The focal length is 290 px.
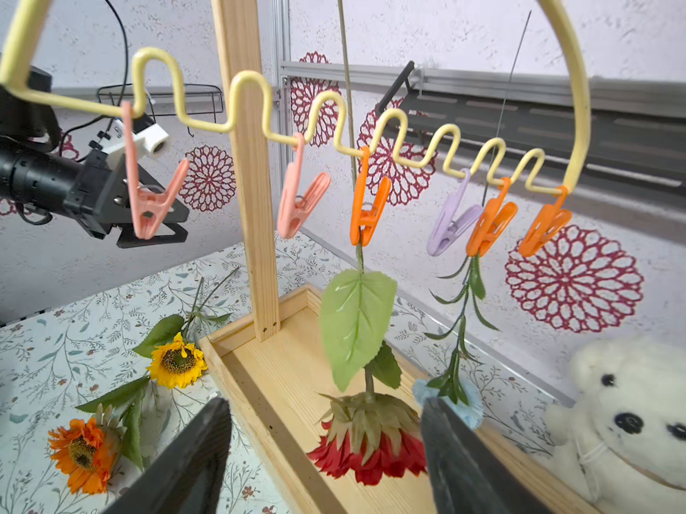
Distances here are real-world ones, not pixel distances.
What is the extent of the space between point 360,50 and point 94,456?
2.469 feet

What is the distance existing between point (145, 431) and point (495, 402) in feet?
1.770

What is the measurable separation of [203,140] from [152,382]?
1.756 ft

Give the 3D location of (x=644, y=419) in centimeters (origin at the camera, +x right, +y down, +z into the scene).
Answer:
(27.3, 13.8, 28.3)

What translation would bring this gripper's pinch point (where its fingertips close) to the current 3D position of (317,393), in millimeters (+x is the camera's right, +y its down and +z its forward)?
(-37, 154, 366)

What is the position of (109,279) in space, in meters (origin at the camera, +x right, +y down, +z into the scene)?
(-0.593, 0.053, 0.691)

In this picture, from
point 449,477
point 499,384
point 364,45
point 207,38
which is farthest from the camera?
point 207,38

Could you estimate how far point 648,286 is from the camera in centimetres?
41.8

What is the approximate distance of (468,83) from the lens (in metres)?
0.453

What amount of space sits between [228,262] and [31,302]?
0.424 metres

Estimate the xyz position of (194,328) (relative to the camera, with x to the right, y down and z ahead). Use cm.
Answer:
(-29.6, 13.1, 55.6)

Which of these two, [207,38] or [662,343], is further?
[207,38]

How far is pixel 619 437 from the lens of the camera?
29.4 centimetres

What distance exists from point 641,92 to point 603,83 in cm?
3.7

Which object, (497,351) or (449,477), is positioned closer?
(449,477)

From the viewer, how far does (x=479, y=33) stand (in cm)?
44.8

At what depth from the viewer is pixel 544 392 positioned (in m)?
0.514

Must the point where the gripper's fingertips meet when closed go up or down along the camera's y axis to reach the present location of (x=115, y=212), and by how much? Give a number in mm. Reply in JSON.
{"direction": "up", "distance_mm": 90}

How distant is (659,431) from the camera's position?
278 mm

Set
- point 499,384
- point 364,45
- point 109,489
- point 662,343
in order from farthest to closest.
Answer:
1. point 364,45
2. point 499,384
3. point 109,489
4. point 662,343

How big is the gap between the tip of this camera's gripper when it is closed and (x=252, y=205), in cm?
35.5

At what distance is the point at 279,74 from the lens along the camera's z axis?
765 mm

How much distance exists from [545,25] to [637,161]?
0.708 ft

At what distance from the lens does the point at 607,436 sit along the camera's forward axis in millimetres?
305

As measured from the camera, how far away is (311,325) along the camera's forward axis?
0.576 m

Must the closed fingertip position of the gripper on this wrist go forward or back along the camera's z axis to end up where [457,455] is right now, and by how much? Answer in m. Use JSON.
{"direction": "back", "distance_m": 0.021}
